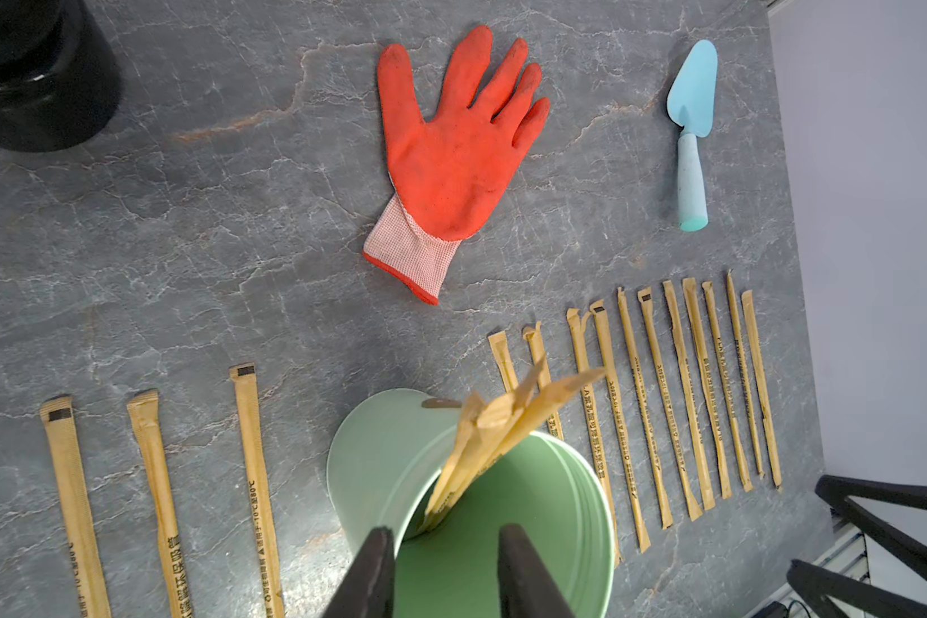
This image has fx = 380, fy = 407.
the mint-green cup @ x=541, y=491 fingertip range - 128 millimeters
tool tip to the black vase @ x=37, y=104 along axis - 149 millimeters
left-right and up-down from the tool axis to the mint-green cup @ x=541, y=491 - 56 millimeters right, then 77 millimeters down
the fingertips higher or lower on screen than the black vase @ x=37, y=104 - lower
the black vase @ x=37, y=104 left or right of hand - left
